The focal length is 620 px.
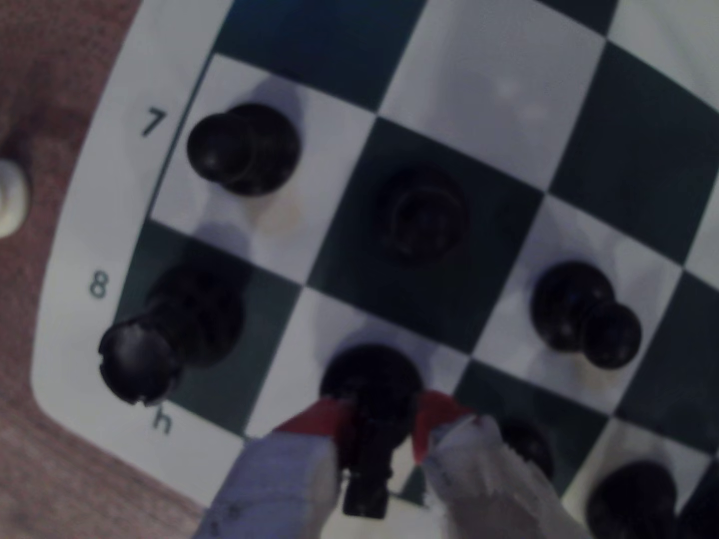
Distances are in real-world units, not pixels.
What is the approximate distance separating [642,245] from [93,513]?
0.477 feet

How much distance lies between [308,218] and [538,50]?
0.057 metres

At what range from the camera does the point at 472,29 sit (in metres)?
0.110

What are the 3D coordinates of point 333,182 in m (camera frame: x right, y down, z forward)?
(-0.005, -0.016, 0.116)

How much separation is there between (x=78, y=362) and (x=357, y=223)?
7.0cm

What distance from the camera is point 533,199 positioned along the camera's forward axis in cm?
11.5

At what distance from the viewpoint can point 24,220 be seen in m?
0.120

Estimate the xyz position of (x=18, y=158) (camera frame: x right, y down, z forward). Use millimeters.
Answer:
(-78, -26, 118)

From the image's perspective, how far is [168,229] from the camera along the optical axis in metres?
0.119

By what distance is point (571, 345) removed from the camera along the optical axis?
11.2 centimetres

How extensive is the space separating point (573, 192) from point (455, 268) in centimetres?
2.8

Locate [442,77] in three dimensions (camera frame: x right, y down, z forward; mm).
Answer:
(16, -37, 112)

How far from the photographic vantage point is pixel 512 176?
0.114 m

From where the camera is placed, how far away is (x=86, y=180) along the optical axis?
0.386ft

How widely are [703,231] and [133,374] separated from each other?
0.114 m

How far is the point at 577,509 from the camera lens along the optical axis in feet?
0.415

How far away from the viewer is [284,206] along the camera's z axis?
0.117 m

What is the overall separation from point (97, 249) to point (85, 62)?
4.1cm

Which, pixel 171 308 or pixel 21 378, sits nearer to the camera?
pixel 171 308
